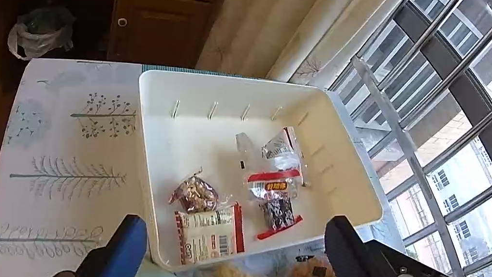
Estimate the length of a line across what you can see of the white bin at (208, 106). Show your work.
True size: about 26.2 cm
Edge pixels: (232, 76), (270, 249)
Size in pixels = sqrt((270 - 232)^2 + (249 - 76)^2) = 177 px
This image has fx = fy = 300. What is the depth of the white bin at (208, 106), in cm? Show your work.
Depth = focal length * true size / size in pixels = 300 * 26.2 / 177 = 44.4 cm
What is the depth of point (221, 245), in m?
0.369
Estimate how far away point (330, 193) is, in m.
0.485
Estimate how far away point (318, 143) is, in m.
0.520
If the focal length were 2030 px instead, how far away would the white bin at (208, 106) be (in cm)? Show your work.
Depth = focal length * true size / size in pixels = 2030 * 26.2 / 177 = 300.5 cm
